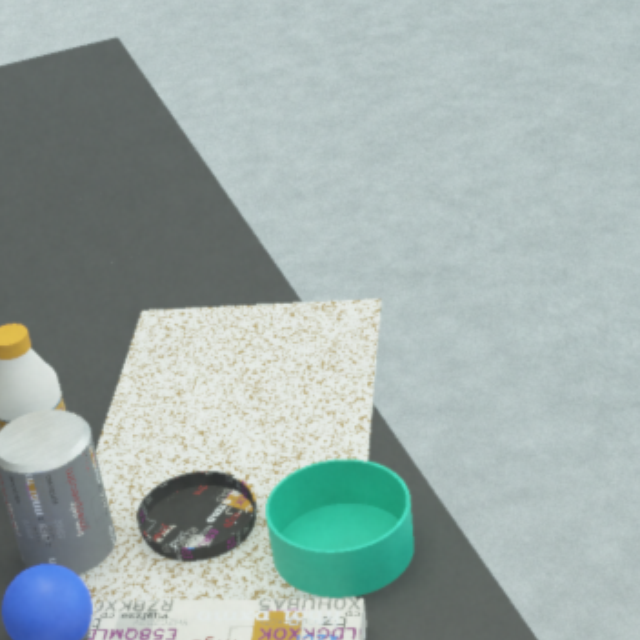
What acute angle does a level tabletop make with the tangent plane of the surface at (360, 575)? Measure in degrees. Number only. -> 90
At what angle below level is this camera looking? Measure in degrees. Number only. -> 32
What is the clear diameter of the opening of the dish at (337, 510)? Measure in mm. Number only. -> 100
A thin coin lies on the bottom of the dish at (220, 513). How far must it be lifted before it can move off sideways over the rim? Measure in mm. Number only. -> 12
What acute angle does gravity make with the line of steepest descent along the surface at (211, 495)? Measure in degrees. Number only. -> 89
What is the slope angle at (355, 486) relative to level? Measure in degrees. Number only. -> 90
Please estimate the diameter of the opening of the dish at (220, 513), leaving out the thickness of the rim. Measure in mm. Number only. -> 89
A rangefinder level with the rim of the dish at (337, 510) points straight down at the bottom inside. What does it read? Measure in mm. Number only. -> 41
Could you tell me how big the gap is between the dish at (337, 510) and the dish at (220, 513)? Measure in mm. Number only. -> 19
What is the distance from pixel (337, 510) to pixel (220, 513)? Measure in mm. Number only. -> 90
